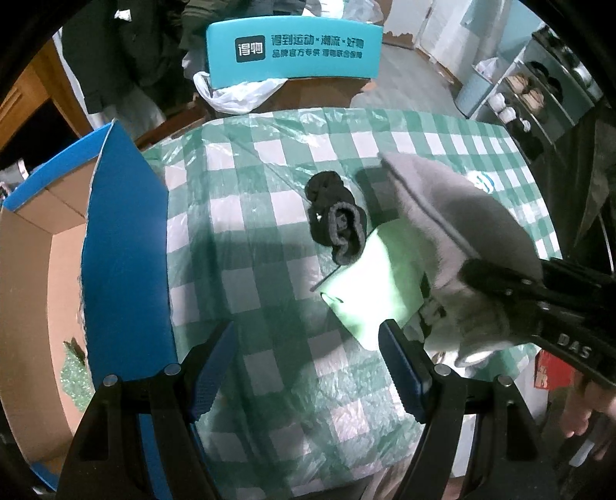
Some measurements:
Are the camera and the surface at x=315, y=281 less than 12 centimeters apart? Return a boolean. -> false
dist the surface at x=261, y=442 to the surface at x=315, y=281? -> 15.3 centimeters
Along the viewing direction, how far away is the surface at x=388, y=256? -> 22.5 centimeters
How much distance lies between the surface at x=388, y=256 and the surface at x=352, y=405, point to point? -> 14.6 centimeters
Camera-to-surface at x=497, y=229 range? -> 12.2 centimeters
The surface at x=400, y=258 vs the surface at x=261, y=442: is the first one nearer the camera? Return a boolean. -> false
Find the distance between the surface at x=352, y=405 and the camera. -> 17.8 centimeters
